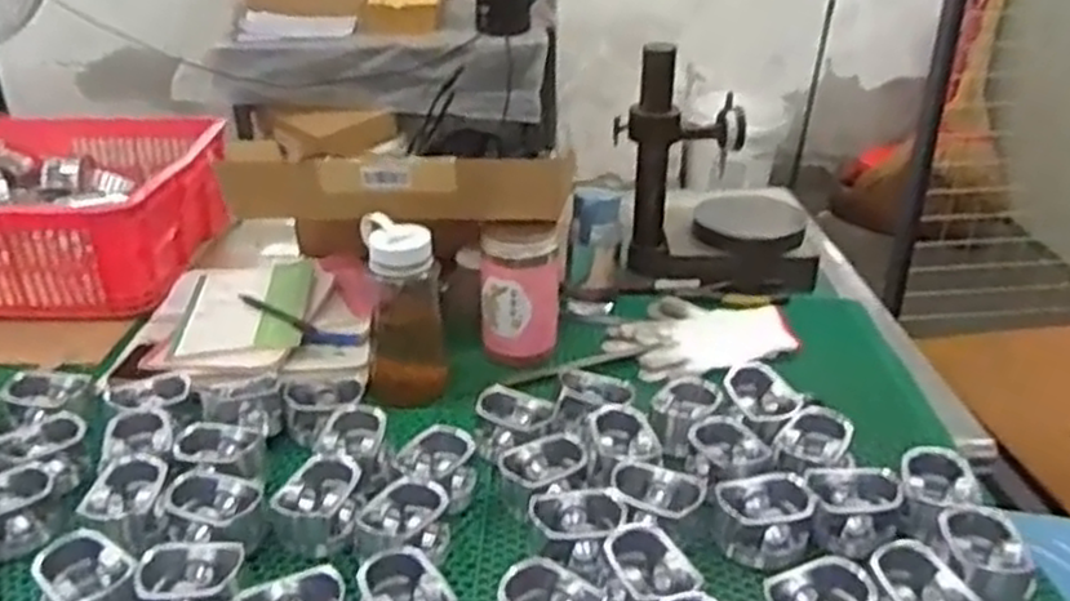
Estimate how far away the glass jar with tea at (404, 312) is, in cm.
92.2
